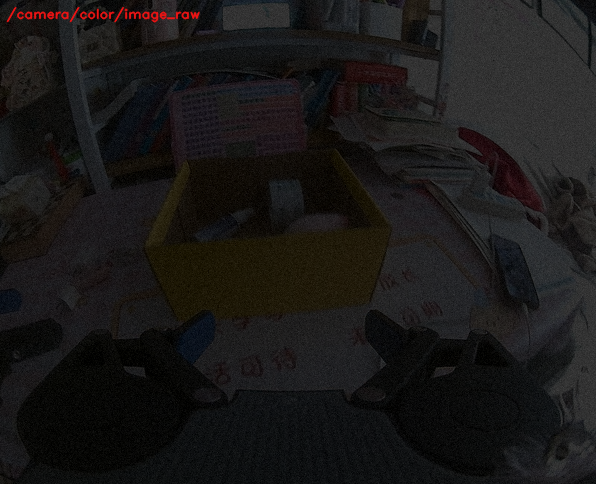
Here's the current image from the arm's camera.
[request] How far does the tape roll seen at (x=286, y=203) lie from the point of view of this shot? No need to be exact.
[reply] approximately 38 cm
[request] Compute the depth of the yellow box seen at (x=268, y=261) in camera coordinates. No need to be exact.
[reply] approximately 27 cm
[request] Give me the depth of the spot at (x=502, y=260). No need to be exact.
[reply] approximately 36 cm
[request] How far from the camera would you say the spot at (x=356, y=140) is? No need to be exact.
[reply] approximately 55 cm
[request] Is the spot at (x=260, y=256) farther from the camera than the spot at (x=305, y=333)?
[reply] no
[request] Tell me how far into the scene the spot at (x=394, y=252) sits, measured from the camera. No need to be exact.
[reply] approximately 41 cm
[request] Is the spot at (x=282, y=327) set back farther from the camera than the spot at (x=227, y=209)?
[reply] no
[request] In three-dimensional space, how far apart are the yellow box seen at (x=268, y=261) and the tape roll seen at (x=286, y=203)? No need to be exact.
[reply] approximately 14 cm
